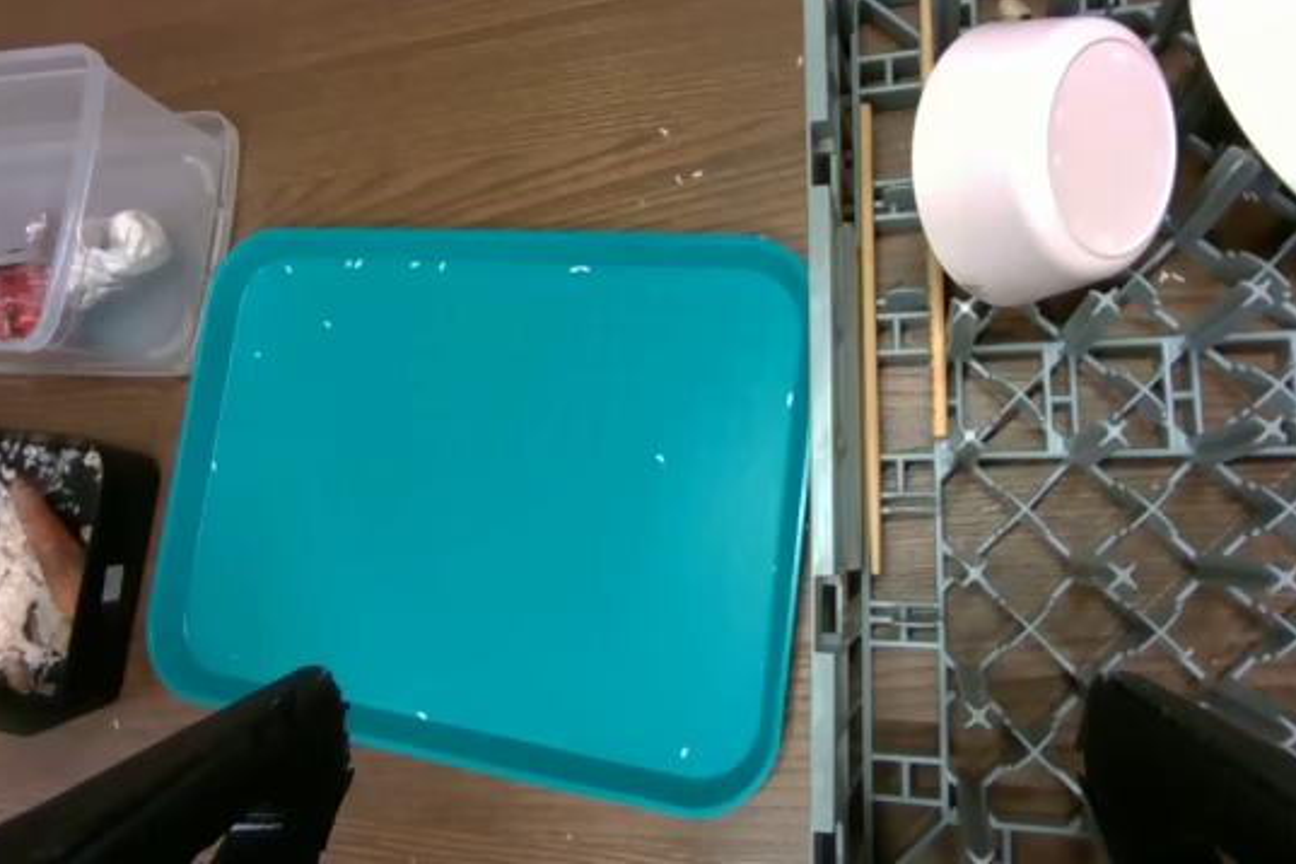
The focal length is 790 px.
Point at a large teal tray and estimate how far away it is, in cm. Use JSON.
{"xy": [488, 493], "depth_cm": 45.8}
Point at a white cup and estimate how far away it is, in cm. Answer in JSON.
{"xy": [1046, 129], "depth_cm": 27.8}
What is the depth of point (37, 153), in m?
0.598
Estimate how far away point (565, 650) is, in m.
0.431
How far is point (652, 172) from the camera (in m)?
0.464
